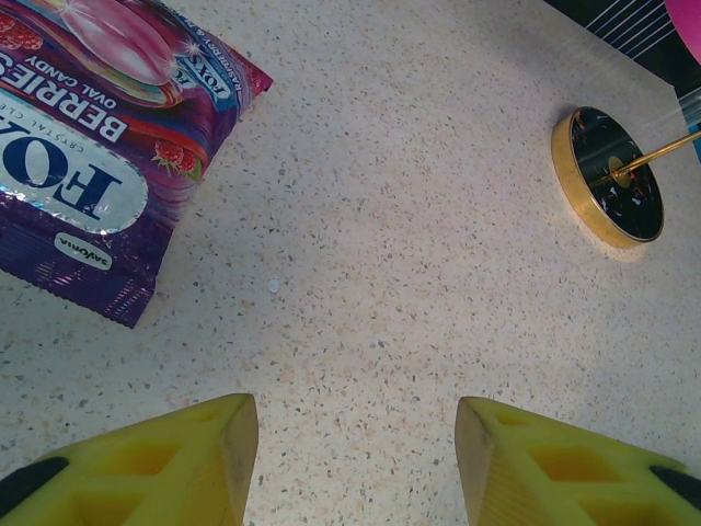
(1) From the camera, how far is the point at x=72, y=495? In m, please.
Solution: 0.058 m
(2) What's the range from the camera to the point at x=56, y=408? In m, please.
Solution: 0.168 m
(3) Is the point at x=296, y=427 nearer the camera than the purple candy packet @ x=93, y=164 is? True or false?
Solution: false
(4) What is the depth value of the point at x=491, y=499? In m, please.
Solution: 0.072 m
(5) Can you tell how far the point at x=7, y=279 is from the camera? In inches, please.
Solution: 6.8 in
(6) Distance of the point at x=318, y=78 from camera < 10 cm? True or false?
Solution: false
